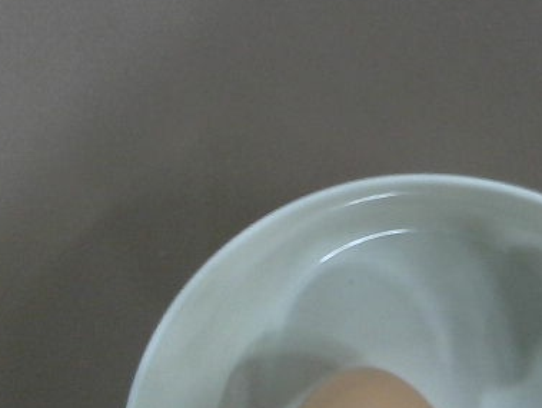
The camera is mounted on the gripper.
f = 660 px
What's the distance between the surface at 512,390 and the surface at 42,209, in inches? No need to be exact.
5in

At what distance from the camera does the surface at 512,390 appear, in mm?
164mm

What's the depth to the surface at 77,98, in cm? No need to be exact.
18cm

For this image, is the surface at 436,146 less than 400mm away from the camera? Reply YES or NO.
YES

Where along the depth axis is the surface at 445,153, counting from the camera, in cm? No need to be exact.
16cm

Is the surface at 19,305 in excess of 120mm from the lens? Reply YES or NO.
YES

